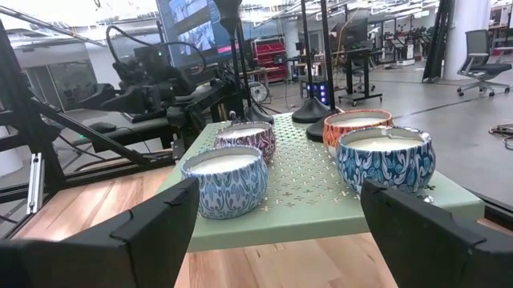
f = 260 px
Query: How far do the fingertips need to slide left or right to match up with the small round white candle @ [364, 121], in mm?
Result: right: 87
Query: how far till the fingertips are even with the small round white candle @ [364, 121]
(in mm) Just the number.
Result: 132
Query: tcp to the white tealight candle @ [221, 164] along the approach axis, how far
(in mm) Just the number.
Result: 73
Query: How far do I shift left or right to line up with the white tealight candle @ [221, 164], in mm?
Result: left: 36
